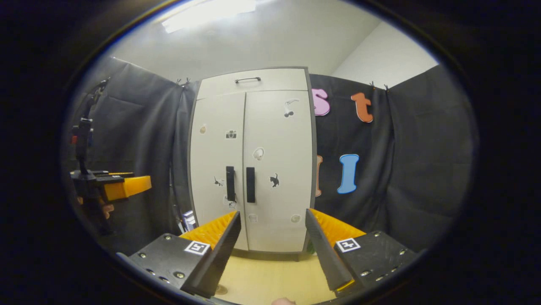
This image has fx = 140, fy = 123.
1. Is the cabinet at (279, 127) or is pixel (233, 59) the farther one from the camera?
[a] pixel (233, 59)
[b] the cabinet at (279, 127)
[a] pixel (233, 59)
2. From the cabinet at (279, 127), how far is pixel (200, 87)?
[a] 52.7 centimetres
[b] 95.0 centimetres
[a] 52.7 centimetres
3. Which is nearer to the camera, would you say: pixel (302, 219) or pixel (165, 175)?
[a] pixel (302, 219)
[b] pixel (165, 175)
[a] pixel (302, 219)
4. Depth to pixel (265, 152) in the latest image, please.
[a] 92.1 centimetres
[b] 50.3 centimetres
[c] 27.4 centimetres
[b] 50.3 centimetres
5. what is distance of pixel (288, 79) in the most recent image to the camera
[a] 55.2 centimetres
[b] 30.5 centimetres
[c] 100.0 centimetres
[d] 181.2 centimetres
[a] 55.2 centimetres
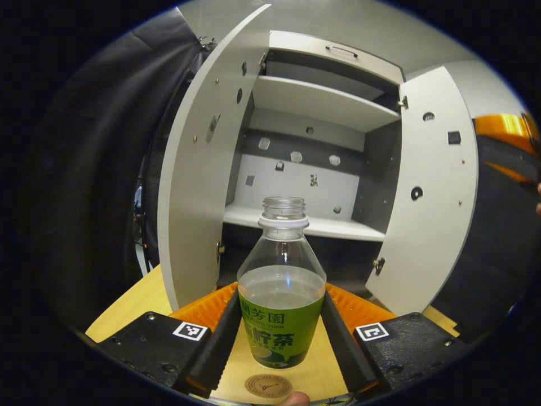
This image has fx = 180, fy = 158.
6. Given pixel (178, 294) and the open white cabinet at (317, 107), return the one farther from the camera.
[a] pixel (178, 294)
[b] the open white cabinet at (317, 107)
[b] the open white cabinet at (317, 107)
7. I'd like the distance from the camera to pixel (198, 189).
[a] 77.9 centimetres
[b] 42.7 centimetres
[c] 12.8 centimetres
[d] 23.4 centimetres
[d] 23.4 centimetres
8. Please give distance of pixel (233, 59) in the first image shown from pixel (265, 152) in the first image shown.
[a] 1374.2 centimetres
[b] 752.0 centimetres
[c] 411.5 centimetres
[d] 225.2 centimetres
[d] 225.2 centimetres
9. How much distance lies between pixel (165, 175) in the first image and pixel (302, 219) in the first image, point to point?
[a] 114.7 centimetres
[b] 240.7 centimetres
[a] 114.7 centimetres
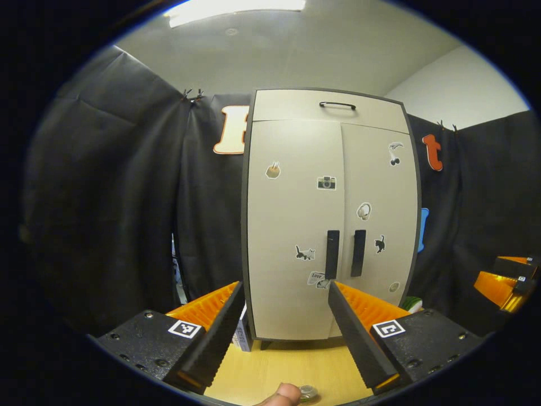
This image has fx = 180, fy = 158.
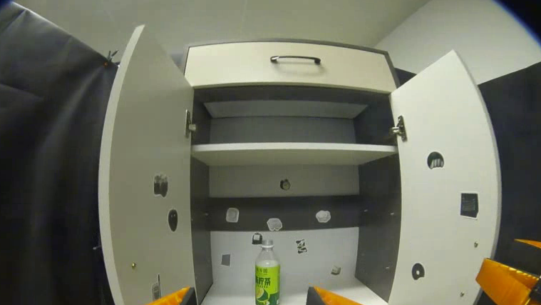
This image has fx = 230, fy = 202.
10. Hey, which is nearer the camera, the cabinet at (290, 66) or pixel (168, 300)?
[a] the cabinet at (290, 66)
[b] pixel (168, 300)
[b] pixel (168, 300)
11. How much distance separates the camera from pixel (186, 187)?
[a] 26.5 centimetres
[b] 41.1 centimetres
[b] 41.1 centimetres
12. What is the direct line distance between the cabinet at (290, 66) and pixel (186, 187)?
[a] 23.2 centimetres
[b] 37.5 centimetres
[b] 37.5 centimetres
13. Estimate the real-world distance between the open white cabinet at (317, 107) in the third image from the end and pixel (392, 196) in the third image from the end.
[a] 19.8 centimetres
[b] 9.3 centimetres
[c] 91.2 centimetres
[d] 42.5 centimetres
[d] 42.5 centimetres
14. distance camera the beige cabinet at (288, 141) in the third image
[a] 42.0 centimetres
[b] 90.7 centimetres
[a] 42.0 centimetres
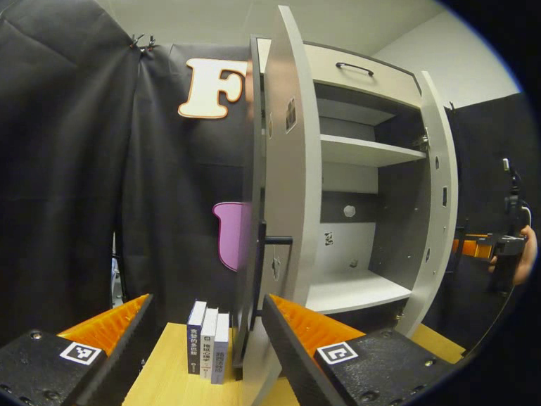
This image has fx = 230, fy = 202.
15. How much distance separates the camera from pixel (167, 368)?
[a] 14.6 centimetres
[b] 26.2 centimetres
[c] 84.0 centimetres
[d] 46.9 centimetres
[d] 46.9 centimetres
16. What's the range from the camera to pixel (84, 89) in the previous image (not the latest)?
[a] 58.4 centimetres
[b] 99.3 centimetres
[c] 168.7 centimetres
[a] 58.4 centimetres
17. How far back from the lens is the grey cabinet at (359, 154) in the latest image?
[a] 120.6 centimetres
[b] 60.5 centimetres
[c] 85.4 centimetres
[b] 60.5 centimetres
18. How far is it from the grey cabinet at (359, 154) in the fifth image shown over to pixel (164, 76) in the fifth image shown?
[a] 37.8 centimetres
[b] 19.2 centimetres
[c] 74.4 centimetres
[c] 74.4 centimetres
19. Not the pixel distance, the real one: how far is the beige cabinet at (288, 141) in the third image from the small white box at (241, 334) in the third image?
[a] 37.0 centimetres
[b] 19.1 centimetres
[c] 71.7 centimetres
[c] 71.7 centimetres
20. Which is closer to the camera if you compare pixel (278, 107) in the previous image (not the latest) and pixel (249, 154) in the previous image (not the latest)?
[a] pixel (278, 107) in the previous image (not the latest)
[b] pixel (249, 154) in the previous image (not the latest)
[b] pixel (249, 154) in the previous image (not the latest)
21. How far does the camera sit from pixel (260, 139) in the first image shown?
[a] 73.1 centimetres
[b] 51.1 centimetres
[b] 51.1 centimetres
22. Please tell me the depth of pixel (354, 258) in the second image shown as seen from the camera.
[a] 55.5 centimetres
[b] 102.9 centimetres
[a] 55.5 centimetres
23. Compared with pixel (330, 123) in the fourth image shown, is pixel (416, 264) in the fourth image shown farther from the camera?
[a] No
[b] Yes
[a] No
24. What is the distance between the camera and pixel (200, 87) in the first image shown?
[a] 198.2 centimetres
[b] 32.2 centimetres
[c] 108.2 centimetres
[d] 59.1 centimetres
[d] 59.1 centimetres
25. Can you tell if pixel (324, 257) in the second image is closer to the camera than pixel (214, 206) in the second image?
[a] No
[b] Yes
[a] No
